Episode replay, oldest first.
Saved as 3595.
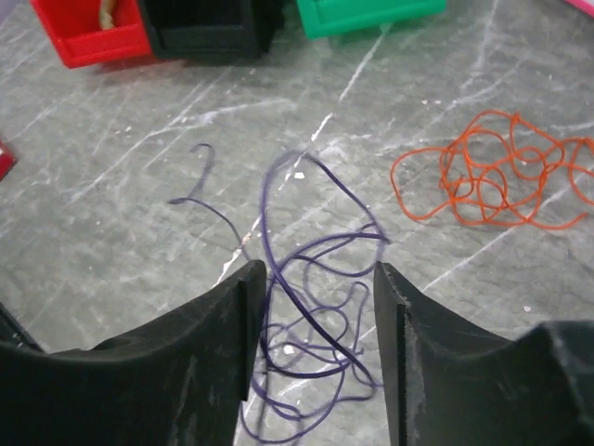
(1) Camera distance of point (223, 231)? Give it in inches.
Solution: It's 14.1 inches away.
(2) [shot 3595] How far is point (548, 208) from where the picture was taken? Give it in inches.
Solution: It's roughly 10.6 inches from the lens.
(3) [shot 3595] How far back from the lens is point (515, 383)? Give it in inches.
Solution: About 1.6 inches.
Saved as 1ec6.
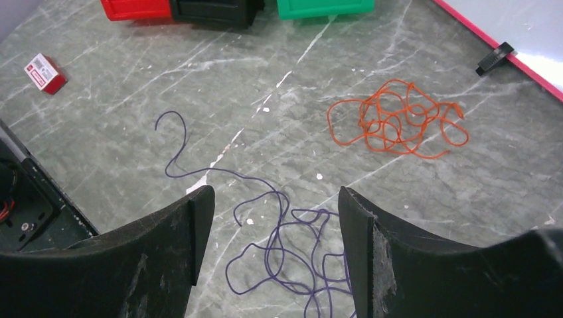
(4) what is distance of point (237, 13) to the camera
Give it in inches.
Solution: The camera is 14.9 inches from point (237, 13).
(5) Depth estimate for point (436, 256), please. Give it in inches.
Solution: Close to 2.1 inches.
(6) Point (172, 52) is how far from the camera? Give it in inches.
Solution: That's 17.1 inches.
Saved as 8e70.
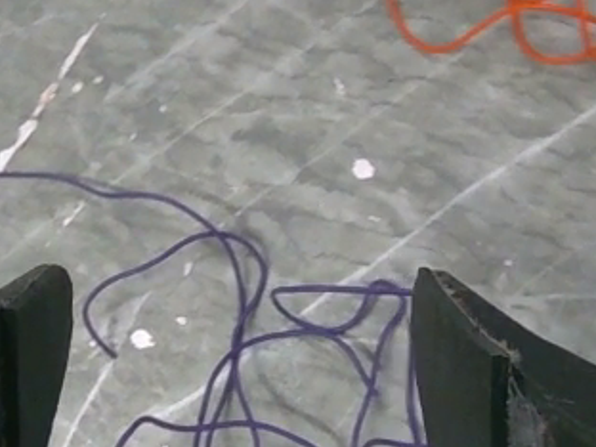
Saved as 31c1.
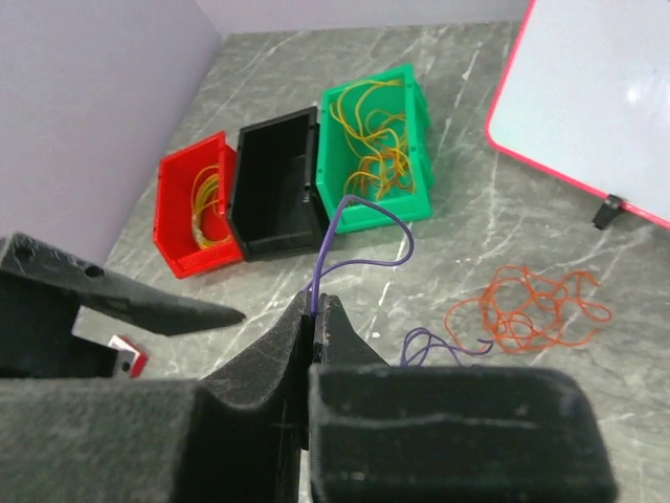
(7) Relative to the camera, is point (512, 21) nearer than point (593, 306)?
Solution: no
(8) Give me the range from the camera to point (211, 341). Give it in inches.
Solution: Roughly 23.8 inches from the viewpoint.
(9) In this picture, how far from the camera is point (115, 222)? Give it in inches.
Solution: Roughly 31.2 inches.
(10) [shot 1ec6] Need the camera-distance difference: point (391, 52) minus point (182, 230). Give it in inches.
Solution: That's about 10.1 inches.
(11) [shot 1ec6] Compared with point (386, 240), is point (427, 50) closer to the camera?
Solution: no
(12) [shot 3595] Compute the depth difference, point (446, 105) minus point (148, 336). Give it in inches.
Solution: By about 9.3 inches.
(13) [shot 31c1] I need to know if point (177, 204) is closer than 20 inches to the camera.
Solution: no
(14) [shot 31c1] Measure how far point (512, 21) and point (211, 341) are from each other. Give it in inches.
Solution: That's roughly 22.9 inches.
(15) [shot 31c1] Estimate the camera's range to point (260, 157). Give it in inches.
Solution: It's roughly 25.2 inches from the lens.
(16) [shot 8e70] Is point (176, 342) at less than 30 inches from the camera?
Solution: yes
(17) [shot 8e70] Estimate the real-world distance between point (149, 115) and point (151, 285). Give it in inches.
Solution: About 2.4 inches apart.
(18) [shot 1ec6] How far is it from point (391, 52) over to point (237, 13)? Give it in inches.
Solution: Approximately 8.1 inches.
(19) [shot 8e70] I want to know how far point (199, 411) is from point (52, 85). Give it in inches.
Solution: Approximately 5.2 inches.
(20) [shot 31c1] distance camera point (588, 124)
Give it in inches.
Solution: 17.1 inches from the camera.
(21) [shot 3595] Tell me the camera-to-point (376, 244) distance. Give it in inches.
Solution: Point (376, 244) sits about 12.0 inches away.
